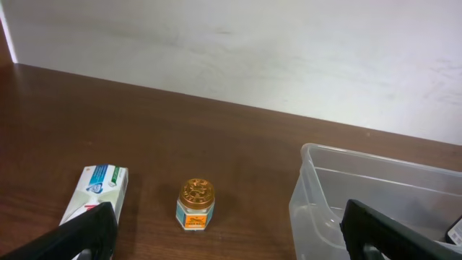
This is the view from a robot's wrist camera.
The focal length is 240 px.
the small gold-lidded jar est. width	4.1 centimetres
